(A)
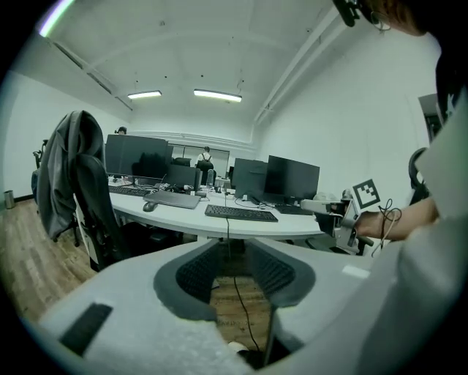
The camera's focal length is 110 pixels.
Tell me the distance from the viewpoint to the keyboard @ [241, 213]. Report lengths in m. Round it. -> 0.7 meters, roughly.
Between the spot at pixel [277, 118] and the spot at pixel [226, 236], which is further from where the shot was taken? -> The spot at pixel [277, 118] lies farther out.
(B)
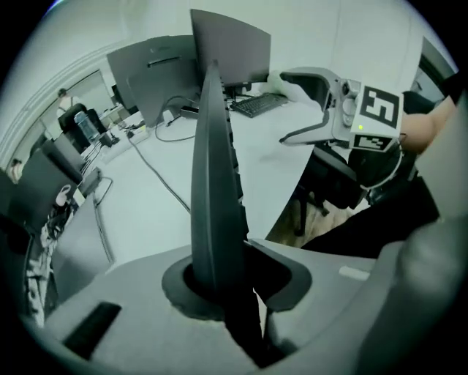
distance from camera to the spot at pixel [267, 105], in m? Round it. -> Roughly 0.5 meters from the viewpoint.
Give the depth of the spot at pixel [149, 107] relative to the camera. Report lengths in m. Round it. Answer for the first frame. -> Approximately 3.0 meters.
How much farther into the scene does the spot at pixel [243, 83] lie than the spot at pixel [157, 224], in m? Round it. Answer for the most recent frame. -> Just about 0.3 meters.
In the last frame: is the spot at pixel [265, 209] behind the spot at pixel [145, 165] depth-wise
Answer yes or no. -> No
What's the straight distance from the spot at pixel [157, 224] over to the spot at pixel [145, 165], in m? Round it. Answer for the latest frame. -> About 0.2 meters apart.
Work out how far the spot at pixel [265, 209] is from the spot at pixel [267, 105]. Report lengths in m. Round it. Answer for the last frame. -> Close to 0.6 meters.
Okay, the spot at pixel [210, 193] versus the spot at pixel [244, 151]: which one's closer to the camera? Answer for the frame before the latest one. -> The spot at pixel [210, 193], I think.
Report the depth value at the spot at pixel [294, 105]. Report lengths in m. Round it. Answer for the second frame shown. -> Around 0.6 meters.
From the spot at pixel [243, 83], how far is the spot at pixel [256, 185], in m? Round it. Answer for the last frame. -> About 0.6 meters apart.
